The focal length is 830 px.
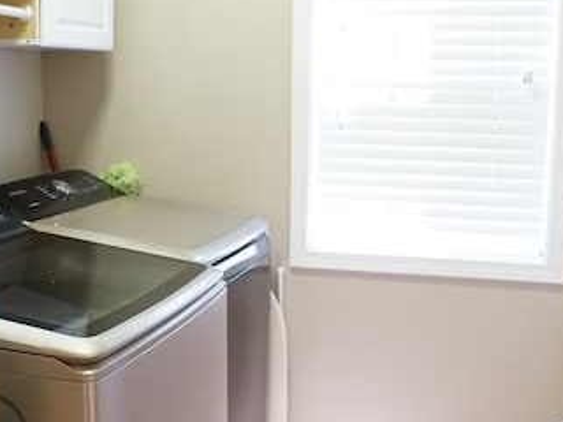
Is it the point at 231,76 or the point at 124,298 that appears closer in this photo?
the point at 124,298

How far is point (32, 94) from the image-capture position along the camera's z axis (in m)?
2.76

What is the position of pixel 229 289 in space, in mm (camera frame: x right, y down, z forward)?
(-139, 208, 2203)

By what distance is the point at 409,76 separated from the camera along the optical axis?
259cm

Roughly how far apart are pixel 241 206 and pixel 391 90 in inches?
23.8

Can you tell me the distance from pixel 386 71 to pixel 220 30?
21.2 inches

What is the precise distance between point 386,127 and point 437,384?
0.84m

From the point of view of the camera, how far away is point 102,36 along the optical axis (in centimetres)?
258

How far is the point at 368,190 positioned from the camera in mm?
2687

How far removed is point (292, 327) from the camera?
8.99 ft

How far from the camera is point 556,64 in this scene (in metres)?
2.47

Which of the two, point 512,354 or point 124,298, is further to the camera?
point 512,354

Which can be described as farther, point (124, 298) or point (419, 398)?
point (419, 398)

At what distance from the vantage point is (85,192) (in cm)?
257

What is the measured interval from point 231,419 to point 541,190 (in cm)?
116

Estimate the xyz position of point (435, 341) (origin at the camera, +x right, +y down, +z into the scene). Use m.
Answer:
(0.49, 0.42, 2.66)

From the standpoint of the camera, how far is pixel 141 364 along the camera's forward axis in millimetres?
1548

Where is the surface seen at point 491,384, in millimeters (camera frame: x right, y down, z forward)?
(661, 546, 2653)

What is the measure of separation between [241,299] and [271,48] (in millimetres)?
815

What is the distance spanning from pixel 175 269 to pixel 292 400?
1.05 m

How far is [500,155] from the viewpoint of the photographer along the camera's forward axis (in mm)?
2576
